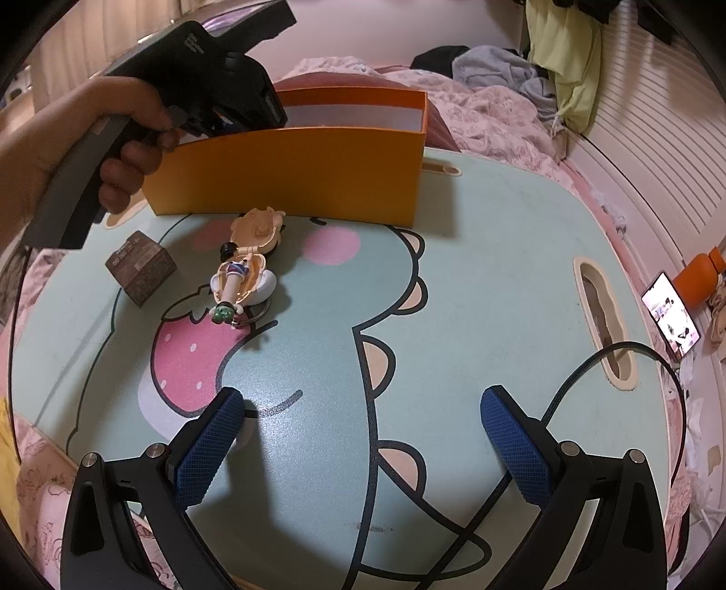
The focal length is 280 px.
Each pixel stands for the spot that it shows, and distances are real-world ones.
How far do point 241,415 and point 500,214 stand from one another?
21.3cm

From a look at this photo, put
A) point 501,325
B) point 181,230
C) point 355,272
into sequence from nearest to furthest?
point 501,325
point 355,272
point 181,230

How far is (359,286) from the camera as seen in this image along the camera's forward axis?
149mm

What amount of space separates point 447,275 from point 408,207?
0.159 ft

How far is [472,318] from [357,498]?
0.328ft

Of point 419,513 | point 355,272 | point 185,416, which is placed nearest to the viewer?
point 419,513

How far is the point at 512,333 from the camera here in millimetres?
130

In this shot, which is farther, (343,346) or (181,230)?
(181,230)

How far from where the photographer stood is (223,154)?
0.473ft

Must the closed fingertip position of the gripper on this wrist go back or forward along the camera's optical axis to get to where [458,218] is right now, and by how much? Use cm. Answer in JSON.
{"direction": "forward", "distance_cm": 5.3}

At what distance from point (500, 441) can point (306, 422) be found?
0.256 ft

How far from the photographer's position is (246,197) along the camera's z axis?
0.17 meters

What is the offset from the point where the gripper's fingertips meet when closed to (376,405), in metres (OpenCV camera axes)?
(0.005, 0.004, -0.017)

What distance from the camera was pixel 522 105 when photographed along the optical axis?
23.76 inches

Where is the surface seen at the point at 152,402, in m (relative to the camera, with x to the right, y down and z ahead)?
(-0.109, 0.048, 0.109)

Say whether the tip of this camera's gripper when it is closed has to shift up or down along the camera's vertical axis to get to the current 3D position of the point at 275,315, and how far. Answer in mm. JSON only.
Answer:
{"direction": "up", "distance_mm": 33}

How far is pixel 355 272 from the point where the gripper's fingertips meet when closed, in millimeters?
62

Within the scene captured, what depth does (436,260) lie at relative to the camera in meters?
0.16

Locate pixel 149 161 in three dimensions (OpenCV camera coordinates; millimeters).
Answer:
(-123, -85, 109)

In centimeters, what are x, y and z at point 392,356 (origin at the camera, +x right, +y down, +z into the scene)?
(1.4, 2.1, 12.5)

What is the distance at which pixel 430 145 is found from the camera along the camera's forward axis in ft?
0.86

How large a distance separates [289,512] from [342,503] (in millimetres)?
21

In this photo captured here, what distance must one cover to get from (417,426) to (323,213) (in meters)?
0.14

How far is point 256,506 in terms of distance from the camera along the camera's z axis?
3.39 inches

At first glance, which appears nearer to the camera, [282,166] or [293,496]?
[293,496]

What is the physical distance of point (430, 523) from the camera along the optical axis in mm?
82
